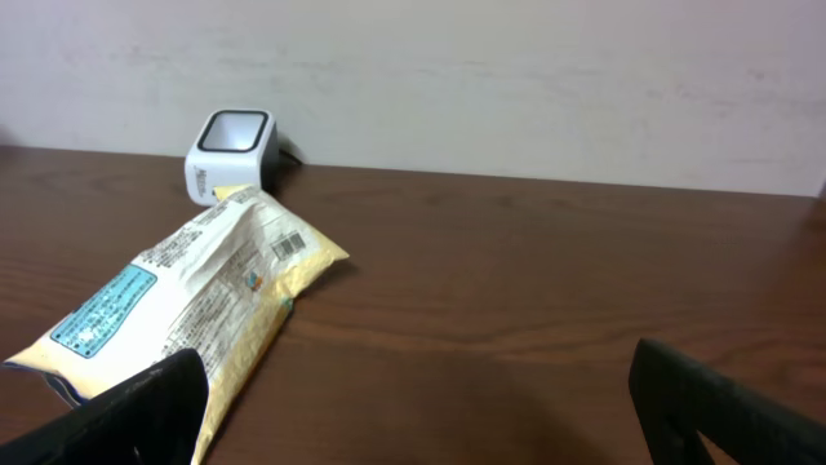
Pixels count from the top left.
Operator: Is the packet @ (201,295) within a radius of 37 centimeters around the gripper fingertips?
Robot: yep
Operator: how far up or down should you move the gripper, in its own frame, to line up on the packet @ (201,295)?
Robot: down by 8.1 centimeters
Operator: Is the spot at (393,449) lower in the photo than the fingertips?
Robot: yep
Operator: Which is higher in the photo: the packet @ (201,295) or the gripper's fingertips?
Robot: the packet @ (201,295)
